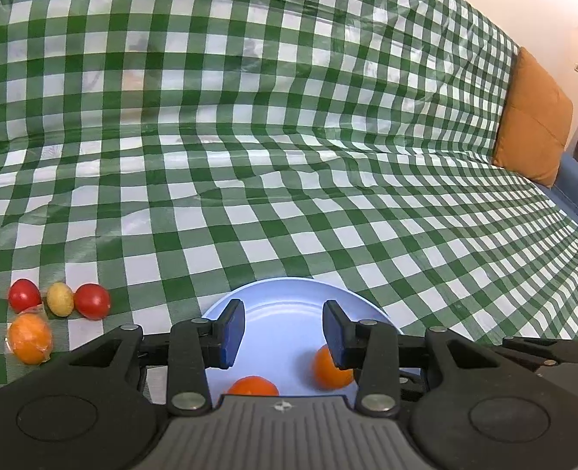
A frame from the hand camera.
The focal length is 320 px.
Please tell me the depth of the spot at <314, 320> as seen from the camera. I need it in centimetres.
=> 29.0 cm
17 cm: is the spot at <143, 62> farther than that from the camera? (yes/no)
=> yes
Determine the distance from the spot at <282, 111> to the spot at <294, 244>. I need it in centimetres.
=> 28.9 cm
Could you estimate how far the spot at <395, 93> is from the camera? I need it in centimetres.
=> 61.2 cm
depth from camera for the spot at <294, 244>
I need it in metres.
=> 0.364 m
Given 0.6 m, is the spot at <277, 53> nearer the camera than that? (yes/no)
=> yes
